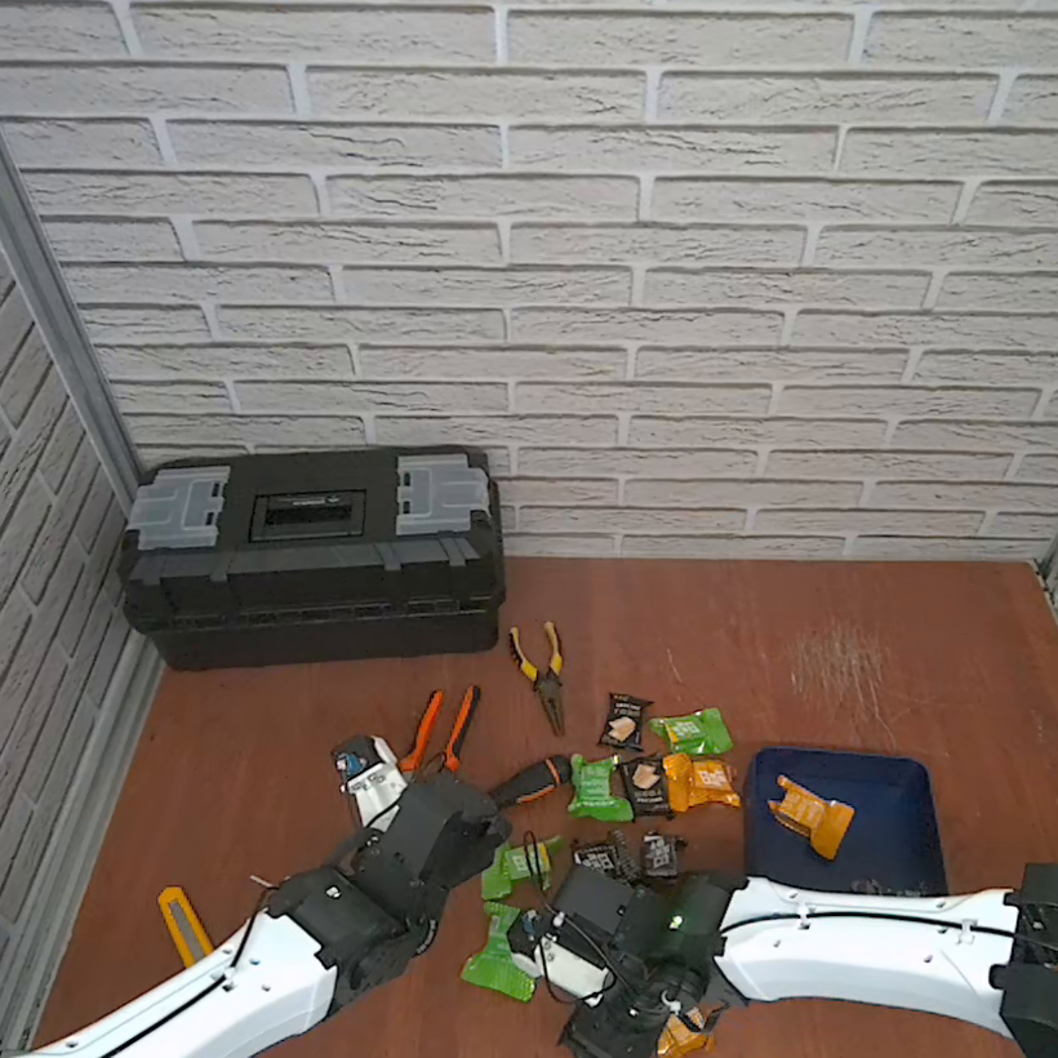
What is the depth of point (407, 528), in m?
1.017
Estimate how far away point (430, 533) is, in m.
1.008
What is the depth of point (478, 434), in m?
1.123
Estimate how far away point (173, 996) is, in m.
0.505
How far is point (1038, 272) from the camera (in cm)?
96.6
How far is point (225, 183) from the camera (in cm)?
89.4
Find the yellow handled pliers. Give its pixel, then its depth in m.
(558, 657), 1.115 m
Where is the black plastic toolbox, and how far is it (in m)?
(287, 556), 0.989 m
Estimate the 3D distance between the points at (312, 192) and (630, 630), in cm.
59.2
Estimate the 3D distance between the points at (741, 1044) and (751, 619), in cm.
51.9
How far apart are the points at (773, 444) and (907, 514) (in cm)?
23.2
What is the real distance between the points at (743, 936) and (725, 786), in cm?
42.4
